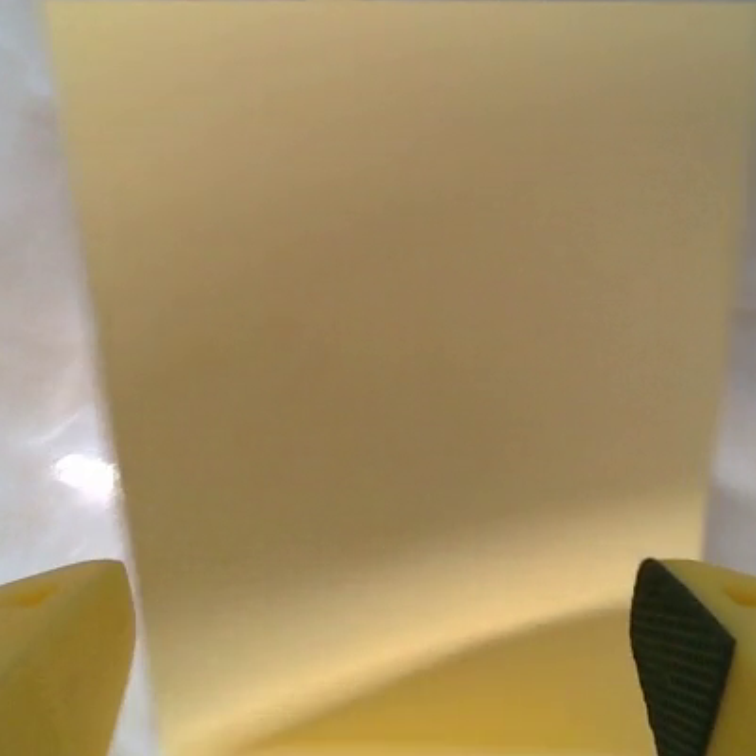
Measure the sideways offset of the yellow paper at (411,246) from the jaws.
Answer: 0.5cm right
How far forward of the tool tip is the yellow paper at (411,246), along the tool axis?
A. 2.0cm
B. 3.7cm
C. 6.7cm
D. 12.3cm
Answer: C
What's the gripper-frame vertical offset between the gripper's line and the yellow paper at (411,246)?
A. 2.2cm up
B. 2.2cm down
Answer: A
